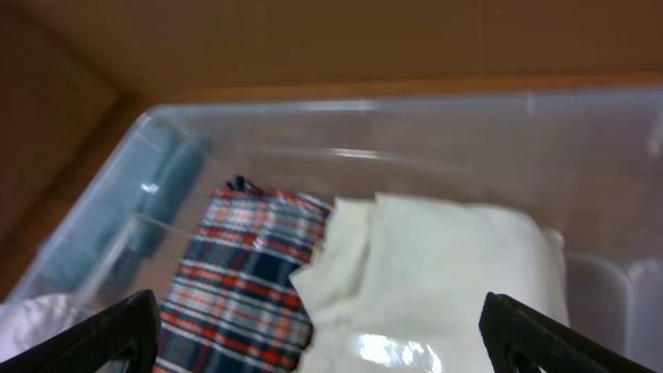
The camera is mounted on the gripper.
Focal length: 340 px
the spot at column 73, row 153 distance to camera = 73.9 centimeters
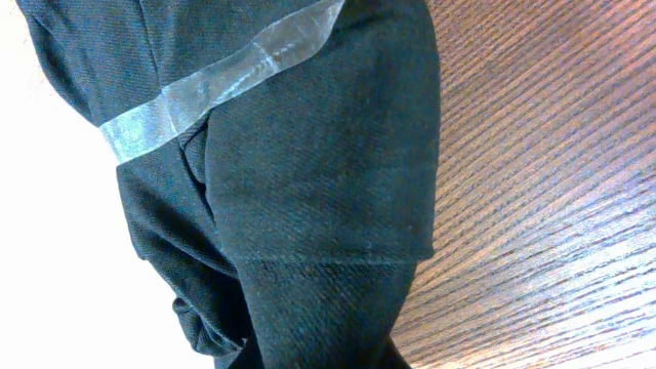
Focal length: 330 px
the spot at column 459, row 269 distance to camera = 12.3 centimeters
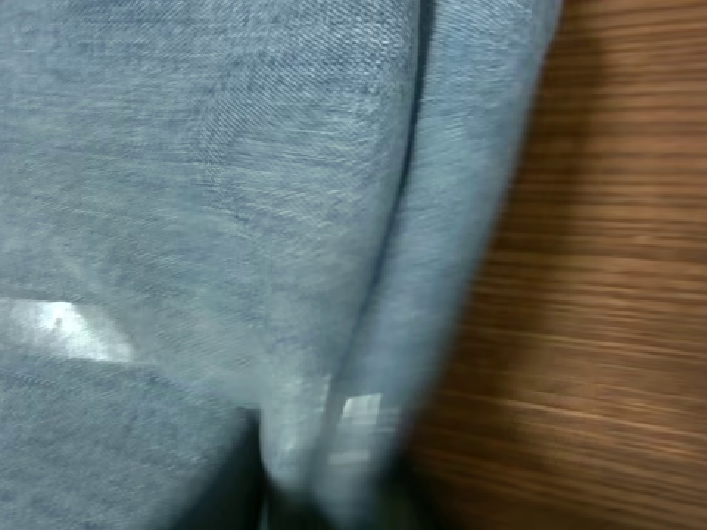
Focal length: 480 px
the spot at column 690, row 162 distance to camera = 10.0 centimeters
